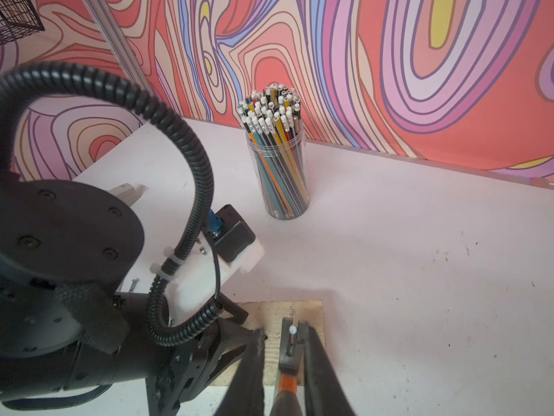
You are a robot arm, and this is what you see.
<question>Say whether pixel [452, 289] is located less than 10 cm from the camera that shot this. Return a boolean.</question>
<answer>False</answer>
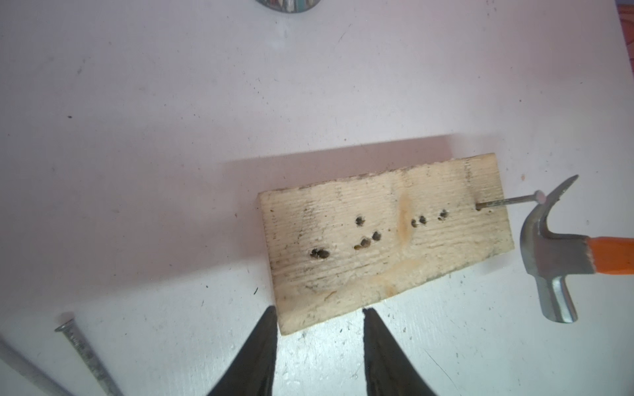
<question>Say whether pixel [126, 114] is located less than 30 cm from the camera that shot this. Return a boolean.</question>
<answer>True</answer>
